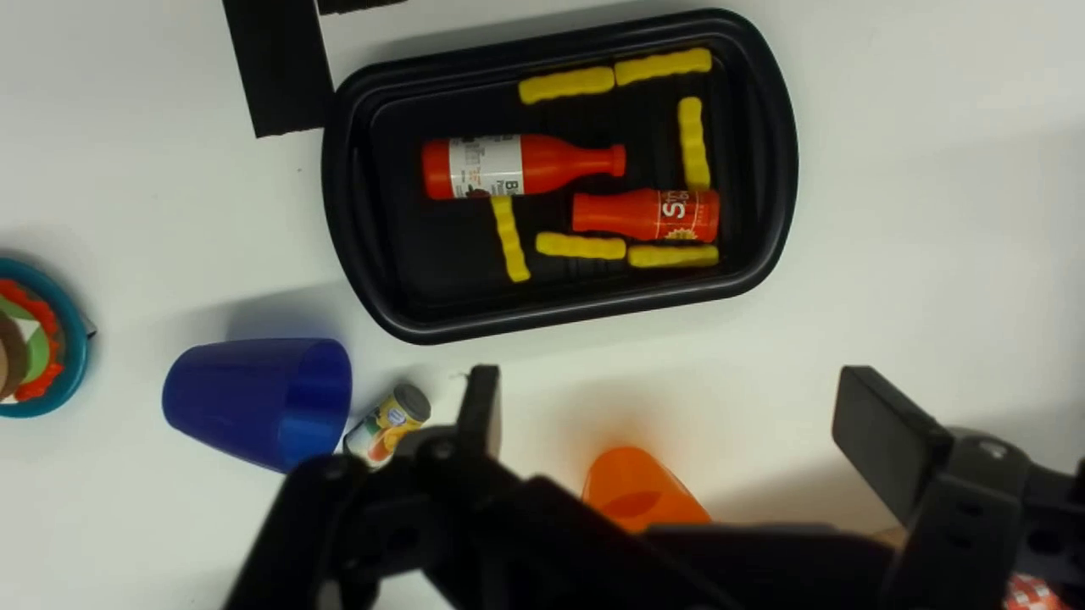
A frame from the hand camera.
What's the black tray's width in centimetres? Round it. approx. 15 cm
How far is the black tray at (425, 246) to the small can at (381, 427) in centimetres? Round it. approx. 11 cm
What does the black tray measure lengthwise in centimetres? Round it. approx. 26 cm
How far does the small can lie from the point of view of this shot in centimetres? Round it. approx. 37 cm
